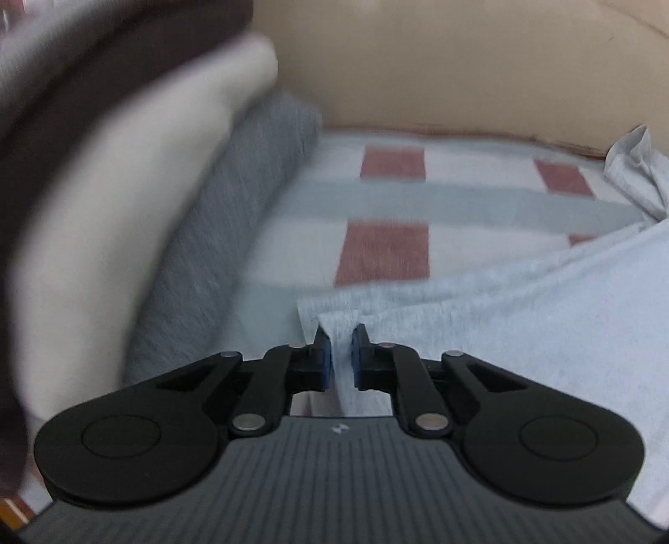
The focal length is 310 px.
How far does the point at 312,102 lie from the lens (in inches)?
17.16

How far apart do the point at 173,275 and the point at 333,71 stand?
37.1cm

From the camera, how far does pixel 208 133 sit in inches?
8.49

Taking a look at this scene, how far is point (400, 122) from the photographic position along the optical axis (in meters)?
0.433

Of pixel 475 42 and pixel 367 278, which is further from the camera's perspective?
pixel 475 42

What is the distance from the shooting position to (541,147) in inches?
13.83

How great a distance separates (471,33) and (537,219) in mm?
273

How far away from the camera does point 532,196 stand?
0.280m

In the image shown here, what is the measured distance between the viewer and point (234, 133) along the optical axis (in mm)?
262

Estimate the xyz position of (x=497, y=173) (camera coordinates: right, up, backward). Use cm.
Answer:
(18.2, 11.4, -31.0)

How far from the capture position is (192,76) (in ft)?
0.622

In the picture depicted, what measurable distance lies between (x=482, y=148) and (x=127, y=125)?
38.6cm

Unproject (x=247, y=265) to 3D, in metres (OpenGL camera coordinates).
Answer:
(-0.077, 0.007, -0.258)

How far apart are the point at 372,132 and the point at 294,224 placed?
0.670 ft

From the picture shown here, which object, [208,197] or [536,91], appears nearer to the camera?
[208,197]

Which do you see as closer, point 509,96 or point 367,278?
point 367,278

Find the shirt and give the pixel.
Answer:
(543,327)

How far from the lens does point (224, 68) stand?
220 mm
